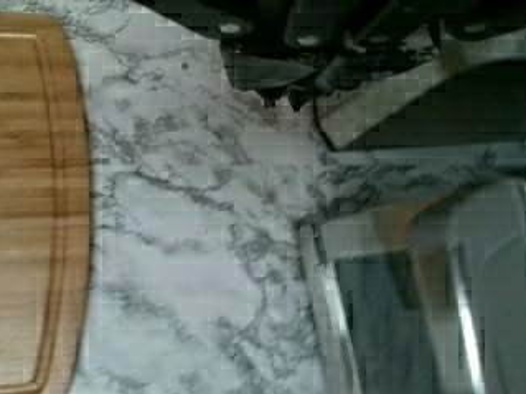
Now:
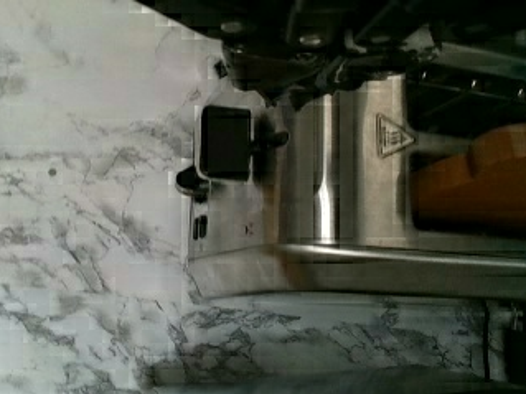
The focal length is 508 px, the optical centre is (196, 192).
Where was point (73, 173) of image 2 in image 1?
[202, 65]
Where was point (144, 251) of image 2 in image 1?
[273, 124]
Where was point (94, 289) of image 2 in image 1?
[240, 161]
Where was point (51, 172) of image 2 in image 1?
[184, 66]
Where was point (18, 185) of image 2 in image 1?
[160, 80]
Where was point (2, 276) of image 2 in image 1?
[164, 158]
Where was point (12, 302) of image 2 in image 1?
[176, 179]
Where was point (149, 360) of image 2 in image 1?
[296, 215]
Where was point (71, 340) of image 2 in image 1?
[230, 205]
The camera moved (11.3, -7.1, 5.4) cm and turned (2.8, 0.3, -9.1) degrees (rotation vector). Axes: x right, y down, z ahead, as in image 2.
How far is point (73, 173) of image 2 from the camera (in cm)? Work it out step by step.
Match in image 1: (202, 65)
Lens distortion: small
Without the rotation = (202, 65) rotated by (-2.8, -0.3, 9.1) degrees = (217, 93)
Parallax in x = 217 − 73 = 144 px
Pixels from centre = 217 − 196 = 21 px
Depth = (focal length × move right − pixels from centre × move ahead) ÷ parallax = (508 × 11.3 − 21 × 5.4) ÷ 144 = (5740.4 − 113.4) ÷ 144 = 5627 ÷ 144 = 39.1 cm
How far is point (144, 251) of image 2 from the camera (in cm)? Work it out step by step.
Match in image 1: (273, 124)
Lens distortion: small
Without the rotation = (273, 124) rotated by (-2.8, -0.3, 9.1) degrees = (278, 162)
Parallax in x = 278 − 144 = 134 px
Pixels from centre = 278 − 196 = 82 px
Depth = (focal length × move right − pixels from centre × move ahead) ÷ parallax = (508 × 11.3 − 82 × 5.4) ÷ 134 = (5740.4 − 442.8) ÷ 134 = 5297.6 ÷ 134 = 39.5 cm
